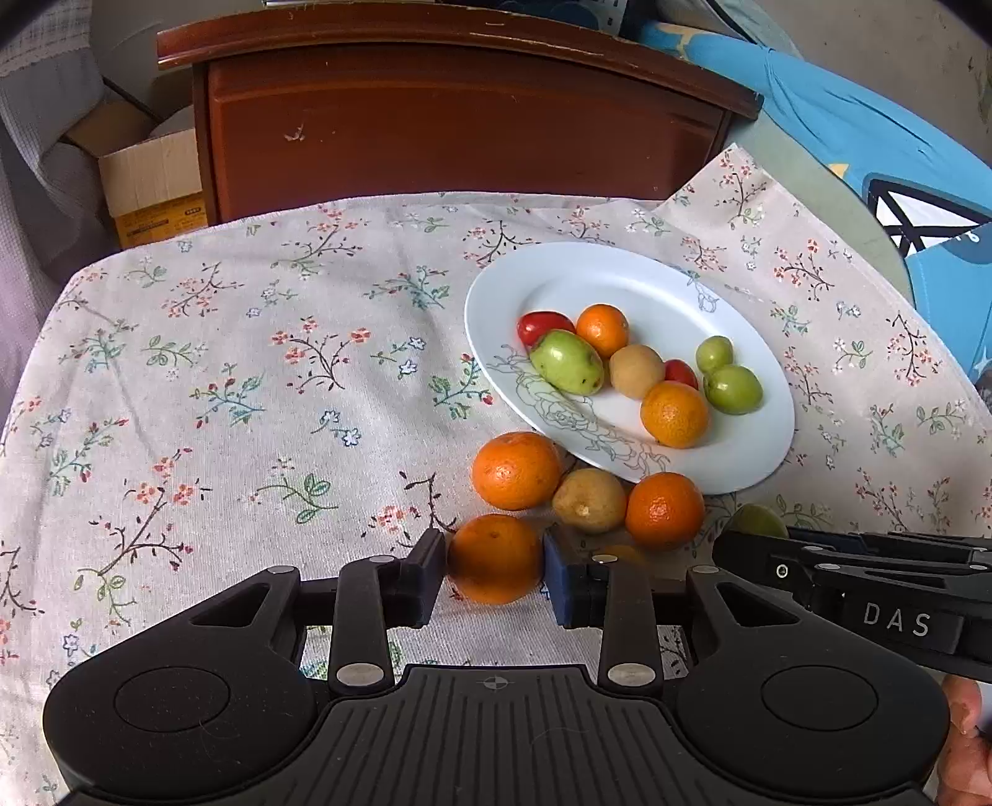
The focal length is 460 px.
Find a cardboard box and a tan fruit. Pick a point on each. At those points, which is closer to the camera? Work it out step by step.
Cardboard box: at (152, 180), depth ≈ 30.7 cm
Tan fruit: at (589, 499), depth ≈ 17.1 cm
Compare the depths: 17.1 < 30.7
Answer: tan fruit
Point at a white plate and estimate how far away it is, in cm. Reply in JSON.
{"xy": [737, 470], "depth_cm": 20.6}
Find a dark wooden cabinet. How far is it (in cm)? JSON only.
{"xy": [459, 118], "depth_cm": 28.4}
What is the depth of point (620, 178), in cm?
36.8
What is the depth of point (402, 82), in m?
0.248
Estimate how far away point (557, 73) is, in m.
0.270
